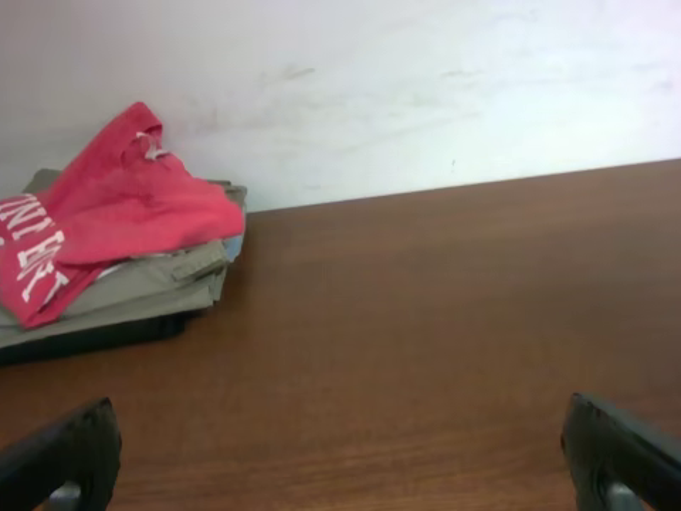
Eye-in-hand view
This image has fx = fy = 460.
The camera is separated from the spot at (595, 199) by 54 cm.
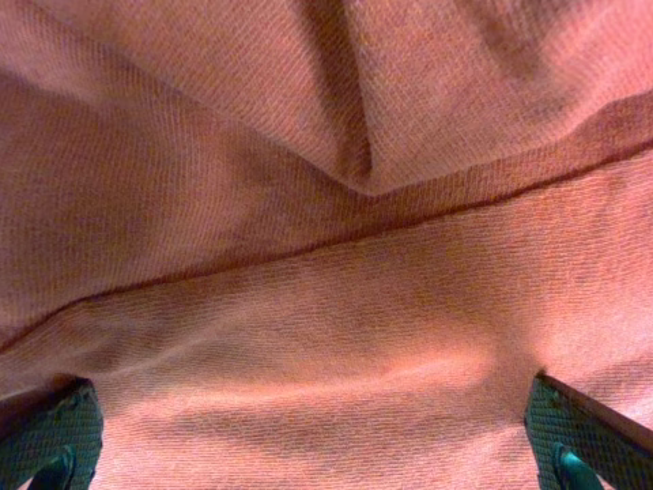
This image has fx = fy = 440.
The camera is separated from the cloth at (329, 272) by 9 cm.
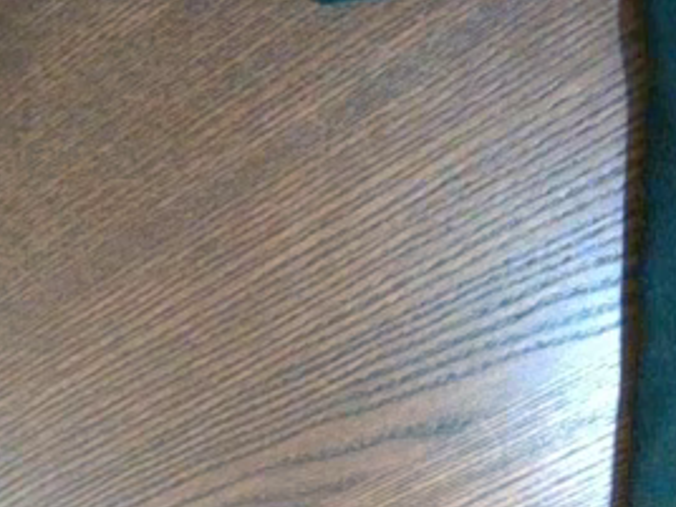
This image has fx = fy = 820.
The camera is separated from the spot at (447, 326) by 22 cm.
